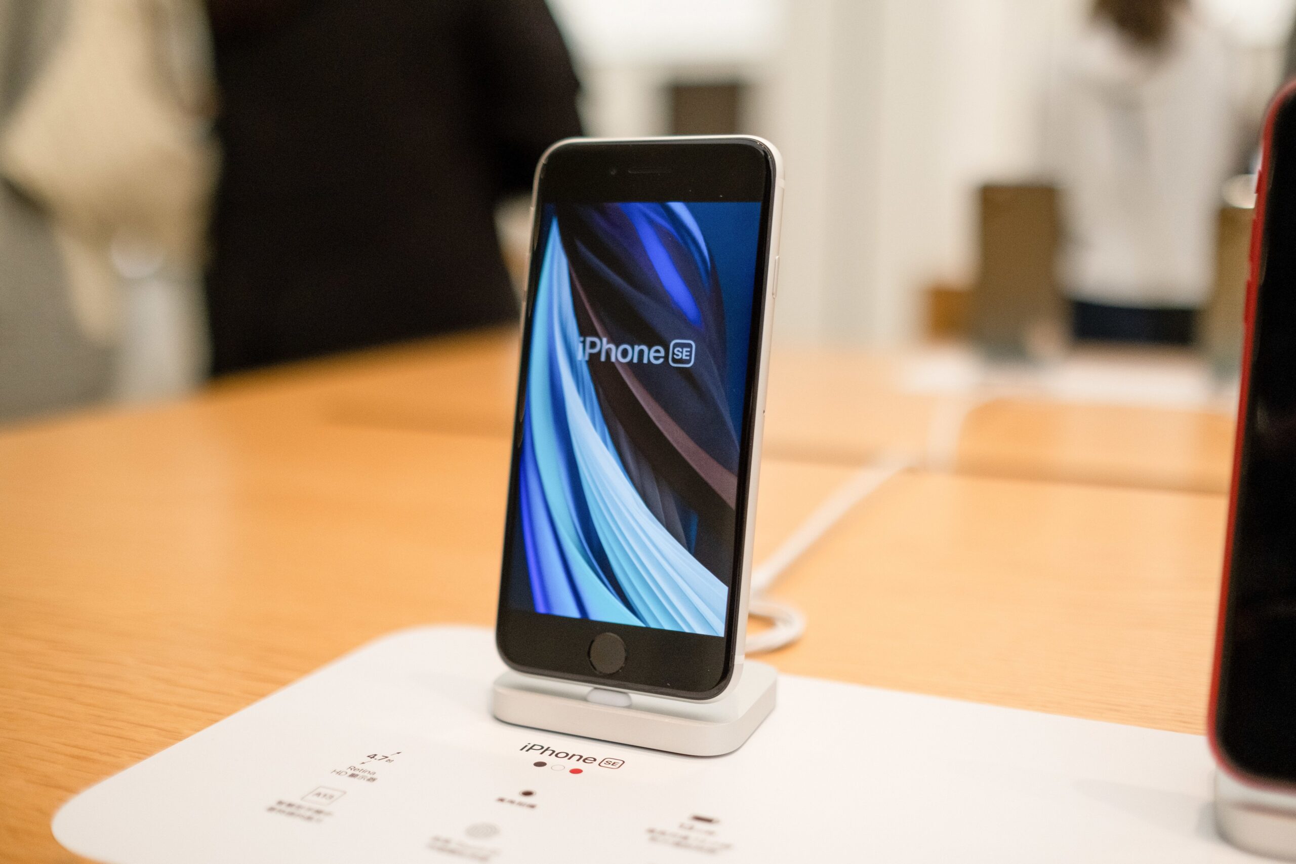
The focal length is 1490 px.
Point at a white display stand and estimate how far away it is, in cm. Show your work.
Pixel: (639, 711)
Opposite edges: (491, 706), (766, 716)
Size in pixels = √((766 − 491)² + (716 − 706)²) = 275 px
Real size ≈ 6.5 cm
Depth = focal length × real size ÷ size in pixels = 1490 × 6.5 ÷ 275 = 35.2 cm
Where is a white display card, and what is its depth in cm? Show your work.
Pixel: (616, 799)
Opposite edges: (63, 809), (1206, 790)
Size in pixels = √((1206 − 63)² + (809 − 790)²) = 1143 px
Real size ≈ 25.6 cm
Depth = focal length × real size ÷ size in pixels = 1490 × 25.6 ÷ 1143 = 33.4 cm
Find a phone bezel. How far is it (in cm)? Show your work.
Pixel: (651, 183)
Opposite edges: (628, 689), (674, 140)
Size in pixels = √((674 − 628)² + (689 − 140)²) = 551 px
Real size ≈ 13.3 cm
Depth = focal length × real size ÷ size in pixels = 1490 × 13.3 ÷ 551 = 36.0 cm
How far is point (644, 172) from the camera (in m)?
0.367
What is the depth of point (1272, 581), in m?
0.311
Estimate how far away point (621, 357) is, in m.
0.363
